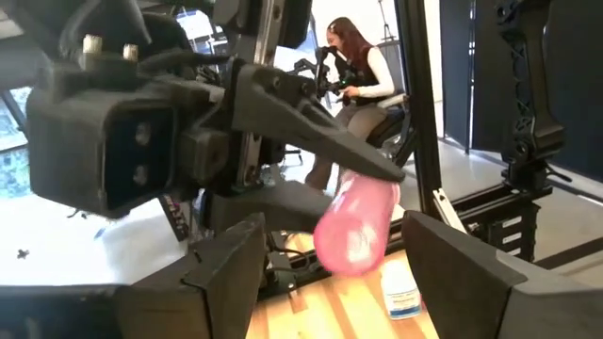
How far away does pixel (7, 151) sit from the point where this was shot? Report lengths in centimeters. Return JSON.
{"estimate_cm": 388.4}

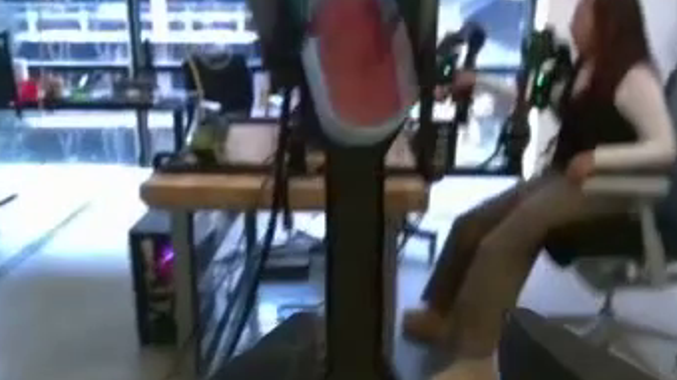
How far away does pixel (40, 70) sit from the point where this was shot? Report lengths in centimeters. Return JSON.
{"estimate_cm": 412.8}

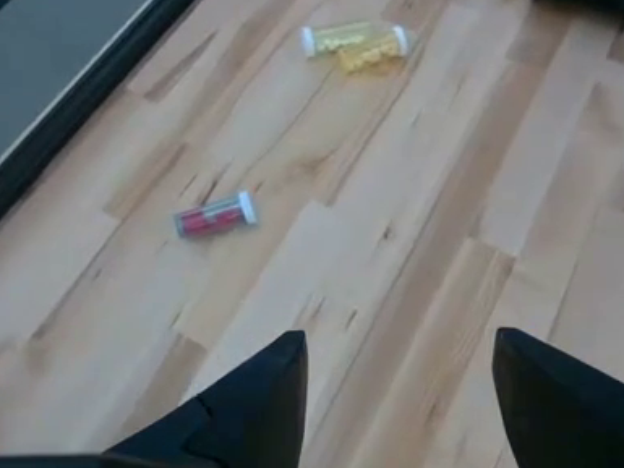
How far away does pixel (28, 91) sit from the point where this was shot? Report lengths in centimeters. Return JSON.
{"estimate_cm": 167.2}

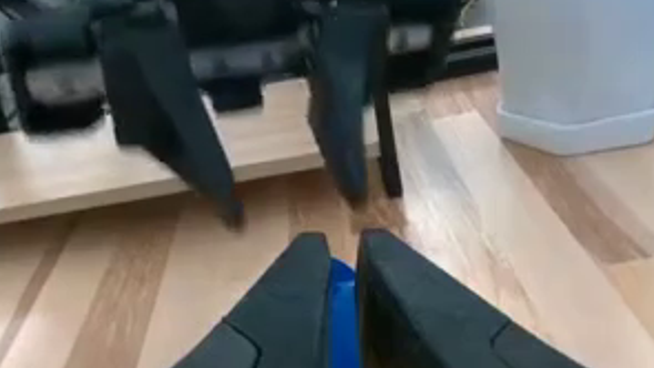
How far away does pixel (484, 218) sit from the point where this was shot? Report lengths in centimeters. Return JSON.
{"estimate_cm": 49.2}

